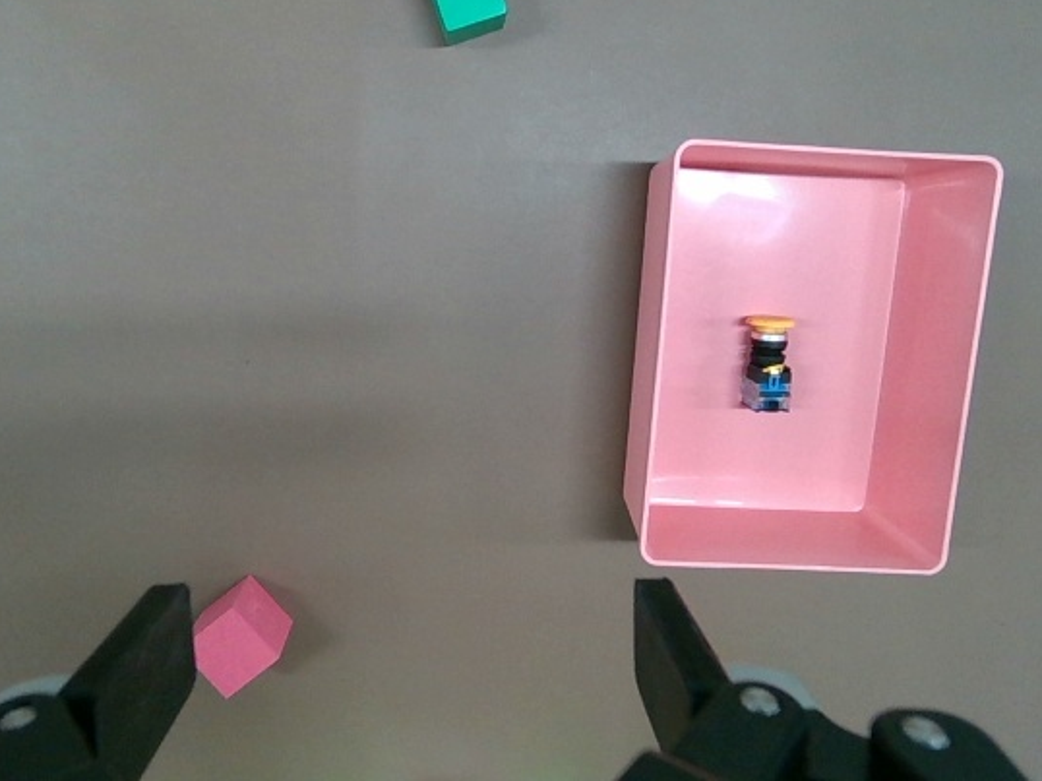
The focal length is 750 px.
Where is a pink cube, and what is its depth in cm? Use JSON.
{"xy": [241, 630], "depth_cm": 61.9}
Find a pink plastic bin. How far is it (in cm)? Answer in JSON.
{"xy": [866, 247], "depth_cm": 64.3}
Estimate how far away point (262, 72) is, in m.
0.620
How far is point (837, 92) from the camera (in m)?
0.625
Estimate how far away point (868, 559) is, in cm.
58.7
